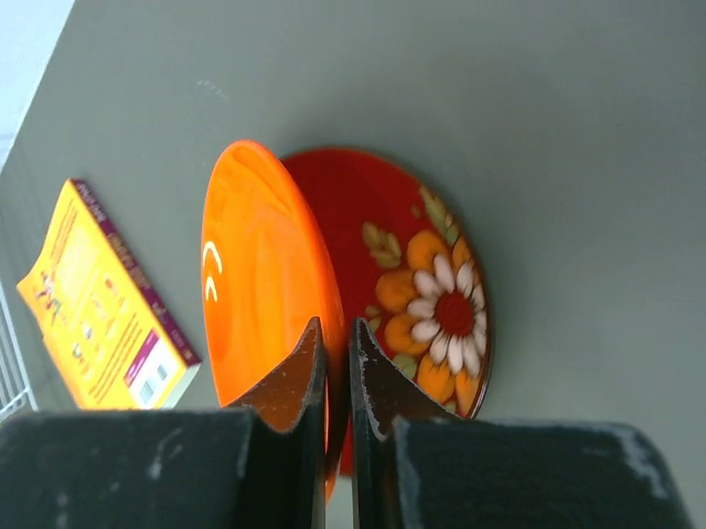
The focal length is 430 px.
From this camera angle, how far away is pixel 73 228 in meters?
0.346

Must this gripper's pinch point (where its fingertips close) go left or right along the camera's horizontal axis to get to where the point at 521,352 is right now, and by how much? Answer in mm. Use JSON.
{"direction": "right", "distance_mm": 71}

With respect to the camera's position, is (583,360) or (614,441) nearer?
(614,441)

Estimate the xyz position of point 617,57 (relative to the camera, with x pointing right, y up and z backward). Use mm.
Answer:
(89, 71, -144)

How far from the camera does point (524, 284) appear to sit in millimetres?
169

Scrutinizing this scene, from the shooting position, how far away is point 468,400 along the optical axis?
171mm

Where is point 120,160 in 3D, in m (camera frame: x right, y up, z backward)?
(-0.173, 0.080, -0.319)

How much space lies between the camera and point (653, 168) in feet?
0.464

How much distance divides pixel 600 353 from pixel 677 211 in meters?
0.055

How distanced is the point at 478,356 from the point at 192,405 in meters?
0.220

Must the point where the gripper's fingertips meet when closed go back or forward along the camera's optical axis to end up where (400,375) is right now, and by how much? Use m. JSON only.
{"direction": "back", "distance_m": 0.054}

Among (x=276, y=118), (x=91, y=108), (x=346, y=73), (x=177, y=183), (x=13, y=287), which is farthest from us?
(x=13, y=287)

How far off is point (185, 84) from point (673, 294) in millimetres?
276

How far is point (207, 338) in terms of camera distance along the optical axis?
0.768 ft

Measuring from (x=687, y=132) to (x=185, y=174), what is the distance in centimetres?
25.8

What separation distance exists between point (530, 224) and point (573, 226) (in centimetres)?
1.5

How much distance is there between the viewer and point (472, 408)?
17.2 cm

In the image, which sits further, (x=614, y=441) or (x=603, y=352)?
(x=603, y=352)

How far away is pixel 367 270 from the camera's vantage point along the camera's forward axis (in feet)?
0.647

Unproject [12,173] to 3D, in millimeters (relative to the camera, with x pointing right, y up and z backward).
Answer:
(-346, 96, -434)

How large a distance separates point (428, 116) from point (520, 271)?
0.075 m

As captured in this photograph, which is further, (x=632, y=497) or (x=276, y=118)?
(x=276, y=118)

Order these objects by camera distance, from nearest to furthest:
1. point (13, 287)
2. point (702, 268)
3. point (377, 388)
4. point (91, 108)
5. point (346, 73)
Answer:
point (377, 388), point (702, 268), point (346, 73), point (91, 108), point (13, 287)

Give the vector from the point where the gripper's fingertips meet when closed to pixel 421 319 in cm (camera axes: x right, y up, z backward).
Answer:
(3.3, -0.2, -3.6)

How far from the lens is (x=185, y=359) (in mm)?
287

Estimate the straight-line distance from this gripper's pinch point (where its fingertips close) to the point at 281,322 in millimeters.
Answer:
55

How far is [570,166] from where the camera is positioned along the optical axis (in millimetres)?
155
